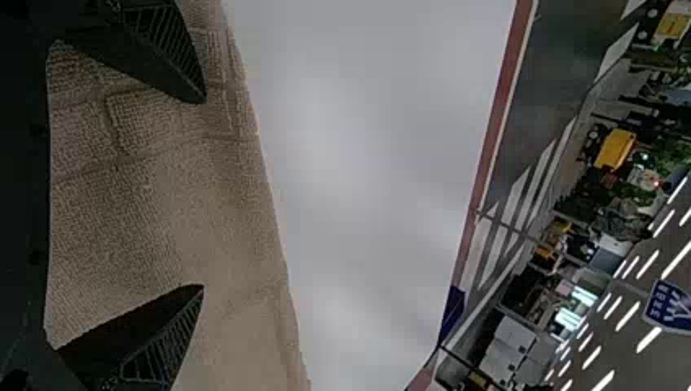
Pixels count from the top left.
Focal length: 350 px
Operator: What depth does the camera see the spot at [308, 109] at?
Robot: 24.6 cm
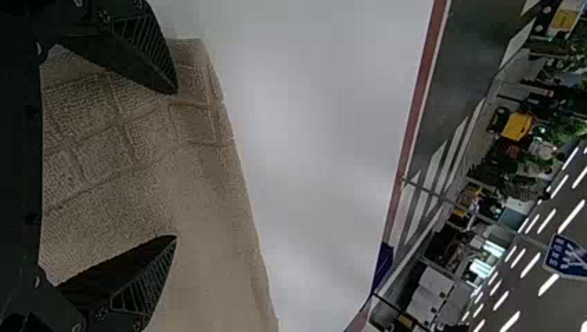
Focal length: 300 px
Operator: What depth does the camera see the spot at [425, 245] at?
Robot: 804.2 cm
